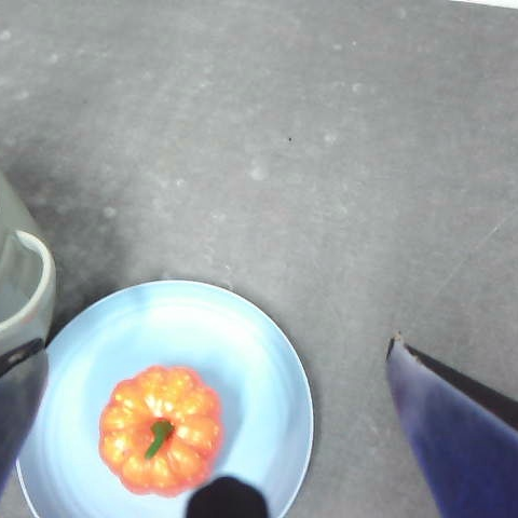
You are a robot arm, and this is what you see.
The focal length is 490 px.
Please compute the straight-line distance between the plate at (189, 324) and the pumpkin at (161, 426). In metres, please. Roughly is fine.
0.11 m.
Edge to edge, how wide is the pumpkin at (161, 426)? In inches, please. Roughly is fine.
3 in.
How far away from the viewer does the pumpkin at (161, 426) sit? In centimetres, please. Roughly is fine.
29 cm.
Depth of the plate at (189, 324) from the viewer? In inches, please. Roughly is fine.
15 in.
